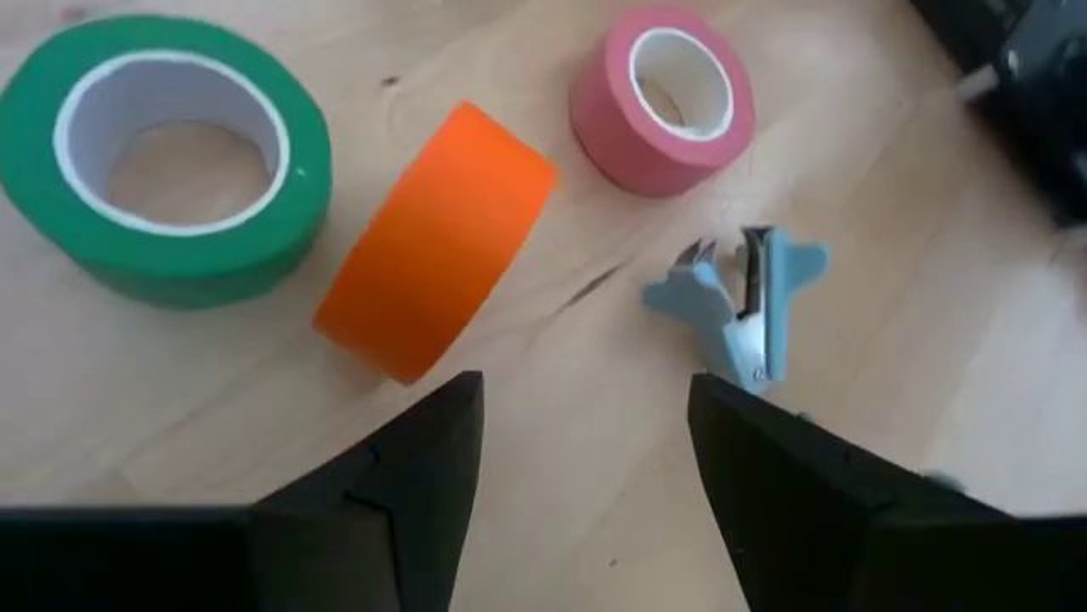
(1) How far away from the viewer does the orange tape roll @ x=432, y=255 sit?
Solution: Roughly 9.8 cm.
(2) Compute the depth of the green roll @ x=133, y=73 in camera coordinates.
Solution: Roughly 11.7 cm.
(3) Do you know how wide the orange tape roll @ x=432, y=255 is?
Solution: Roughly 2.3 cm.
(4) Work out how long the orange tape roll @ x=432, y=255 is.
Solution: Roughly 5.3 cm.
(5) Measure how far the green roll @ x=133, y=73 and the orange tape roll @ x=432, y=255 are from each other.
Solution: Roughly 8.1 cm.
